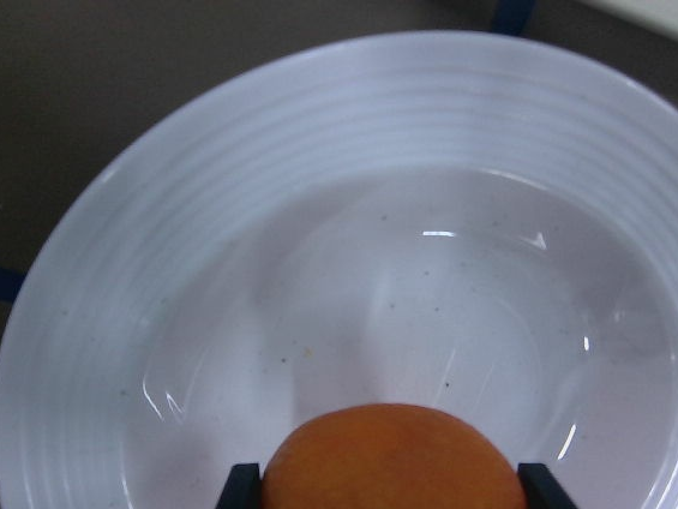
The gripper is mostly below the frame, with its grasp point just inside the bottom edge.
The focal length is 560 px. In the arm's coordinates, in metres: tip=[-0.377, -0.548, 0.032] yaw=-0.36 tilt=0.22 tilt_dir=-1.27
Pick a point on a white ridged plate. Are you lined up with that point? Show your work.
White ridged plate: at (100, 361)
Going straight down, the gripper lands at: (371, 449)
Error right in the picture ≈ -0.074 m
Error up in the picture ≈ 0.045 m
Picture right, in the arm's axes = (cos(yaw), sin(yaw)) = (cos(-0.36), sin(-0.36)) = (0.936, -0.352)
Picture up, in the arm's axes = (-sin(yaw), cos(yaw)) = (0.352, 0.936)
Move = error right × picture right + error up × picture up = -0.074 × (0.936, -0.352) + 0.045 × (0.352, 0.936) = (-0.053, 0.068) m
Target = tip + move = (-0.377, -0.548) + (-0.053, 0.068) = (-0.430, -0.480) m
Length of the move = √((-0.053)² + 0.068²) = 0.086 m
Lined up (within 0.02 m)? 0.086 ≥ 0.02, so no
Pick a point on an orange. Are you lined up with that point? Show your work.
Orange: at (393, 492)
Going straight down, the gripper lands at: (371, 449)
Error right in the picture ≈ -0.004 m
Error up in the picture ≈ 0.023 m (as if seen from straight overhead; perspective puts the point's pixel below the landing spot)
Picture right, in the arm's axes = (cos(yaw), sin(yaw)) = (cos(-0.36), sin(-0.36)) = (0.936, -0.352)
Picture up, in the arm's axes = (-sin(yaw), cos(yaw)) = (0.352, 0.936)
Move = error right × picture right + error up × picture up = -0.004 × (0.936, -0.352) + 0.023 × (0.352, 0.936) = (0.004, 0.023) m
Target = tip + move = (-0.377, -0.548) + (0.004, 0.023) = (-0.373, -0.525) m
Length of the move = √(0.004² + 0.023²) = 0.023 m
Lined up (within 0.02 m)? 0.023 ≥ 0.02, so no
